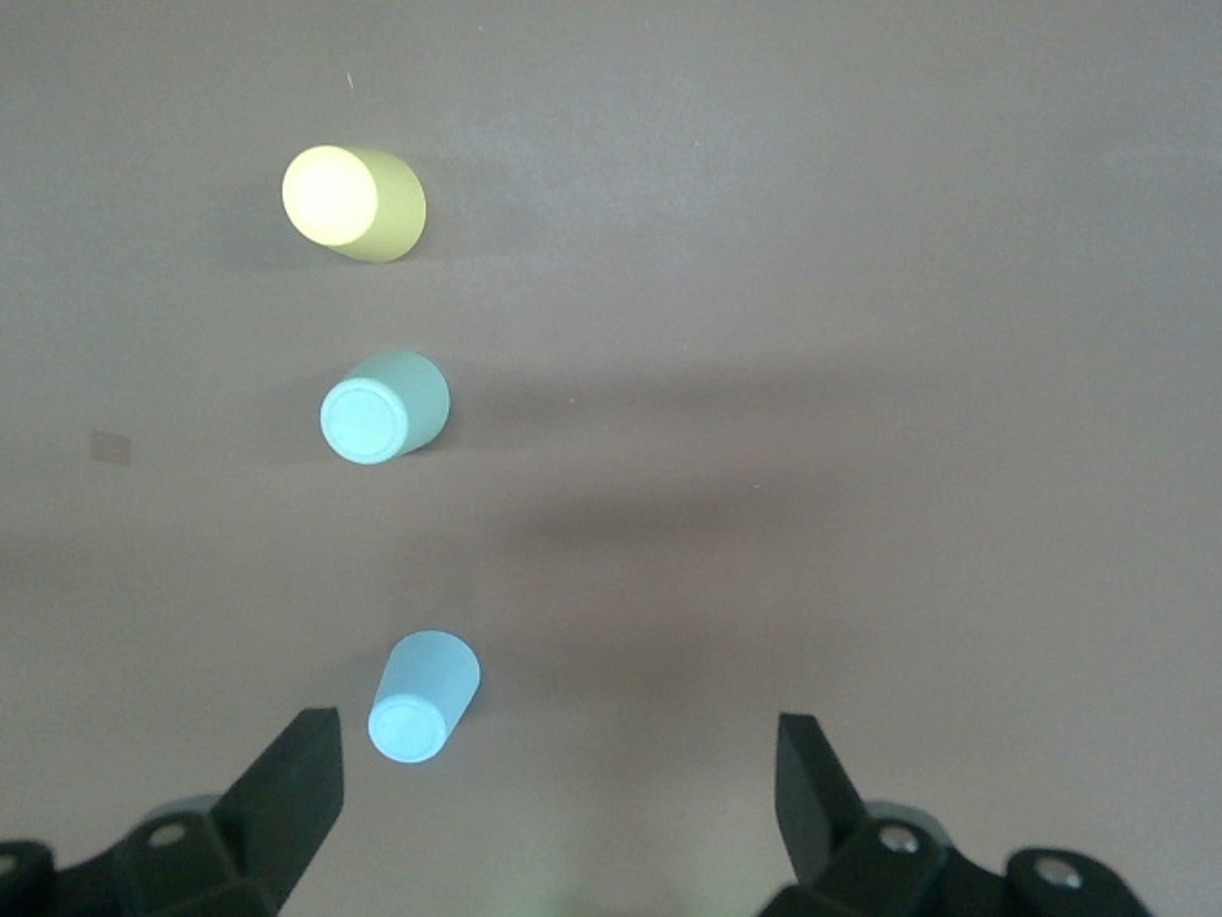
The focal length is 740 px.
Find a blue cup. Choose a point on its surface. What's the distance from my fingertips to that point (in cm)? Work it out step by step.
Where the fingertips would meet: at (567, 730), depth ≈ 16.4 cm
Blue cup: at (430, 679), depth ≈ 54.1 cm
Forward = object depth − fingertip depth = 54.1 − 16.4 = 37.7 cm
Right of the fingertips ≈ -12.5 cm
Down from the fingertips ≈ 10.0 cm
Distance = √(forward² + right² + down²) = √(37.7² + (-12.5)² + 10.0²) = 41.0 cm
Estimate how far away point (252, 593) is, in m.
0.586
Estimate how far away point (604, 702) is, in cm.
61.0
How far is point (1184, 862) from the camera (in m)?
0.650
